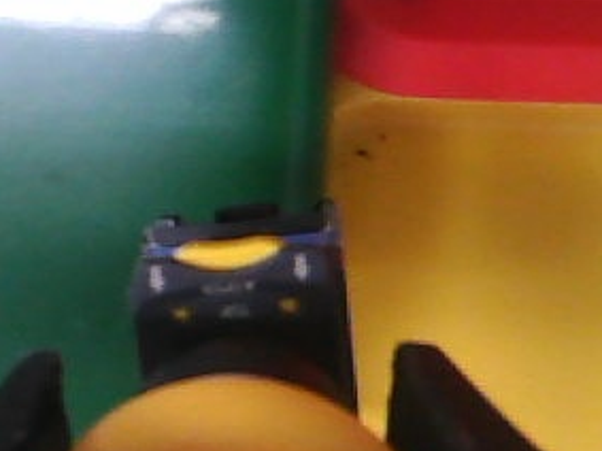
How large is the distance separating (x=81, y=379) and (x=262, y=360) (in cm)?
12.4

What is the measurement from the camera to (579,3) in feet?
0.90

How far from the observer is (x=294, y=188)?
21.9cm

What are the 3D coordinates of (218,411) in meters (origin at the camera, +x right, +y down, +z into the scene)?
(-0.007, 0.016, 0.093)

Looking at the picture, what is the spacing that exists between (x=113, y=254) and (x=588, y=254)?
141 millimetres

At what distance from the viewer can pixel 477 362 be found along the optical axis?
30.3 centimetres

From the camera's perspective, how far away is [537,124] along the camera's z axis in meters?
0.29

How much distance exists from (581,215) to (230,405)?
0.22 meters

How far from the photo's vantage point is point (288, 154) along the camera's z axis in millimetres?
217

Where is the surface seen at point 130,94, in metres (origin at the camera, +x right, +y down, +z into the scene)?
(-0.035, -0.027, 0.212)

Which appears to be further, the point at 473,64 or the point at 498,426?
the point at 473,64

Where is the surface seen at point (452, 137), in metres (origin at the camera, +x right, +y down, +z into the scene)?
(0.041, -0.024, 0.287)

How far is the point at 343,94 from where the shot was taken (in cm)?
28.3

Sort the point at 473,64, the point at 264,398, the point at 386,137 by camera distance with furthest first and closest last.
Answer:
1. the point at 386,137
2. the point at 473,64
3. the point at 264,398

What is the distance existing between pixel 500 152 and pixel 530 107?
0.047 feet

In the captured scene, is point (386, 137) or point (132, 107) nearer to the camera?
point (132, 107)

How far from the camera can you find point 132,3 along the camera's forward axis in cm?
20.7

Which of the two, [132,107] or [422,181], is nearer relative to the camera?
[132,107]

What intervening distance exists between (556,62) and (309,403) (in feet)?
0.58

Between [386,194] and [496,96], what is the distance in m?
0.05

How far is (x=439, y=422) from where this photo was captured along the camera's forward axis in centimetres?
9.7

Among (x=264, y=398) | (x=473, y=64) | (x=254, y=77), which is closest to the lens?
(x=264, y=398)

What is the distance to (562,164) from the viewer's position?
0.29 m
